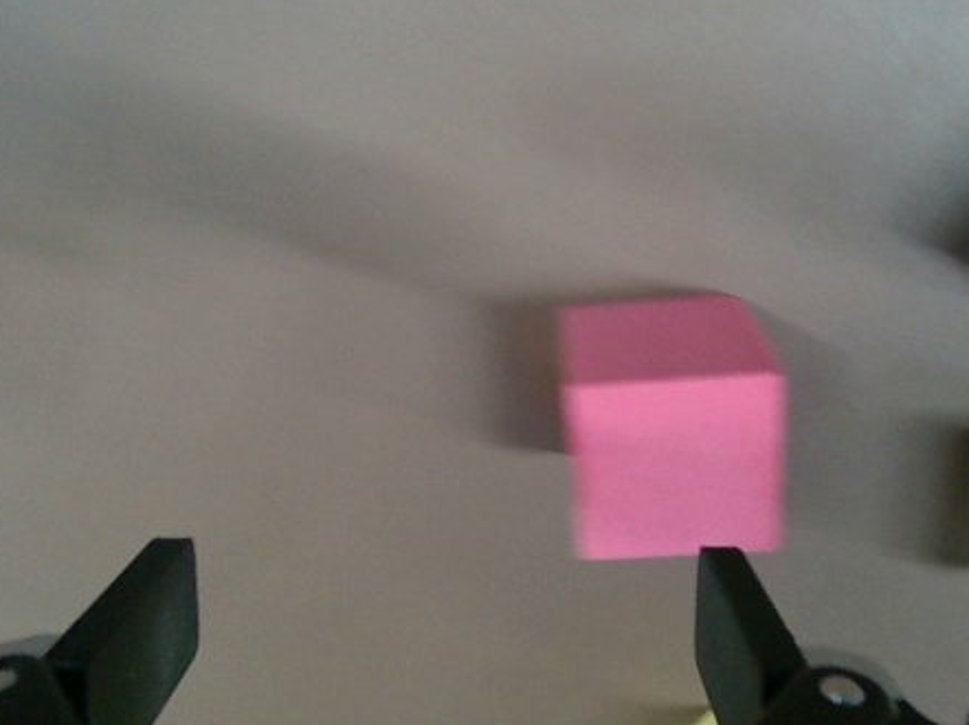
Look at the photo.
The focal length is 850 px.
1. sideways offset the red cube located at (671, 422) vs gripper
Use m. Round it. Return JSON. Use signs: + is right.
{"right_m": 0.06}
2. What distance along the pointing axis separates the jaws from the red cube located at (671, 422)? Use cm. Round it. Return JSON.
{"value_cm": 8}
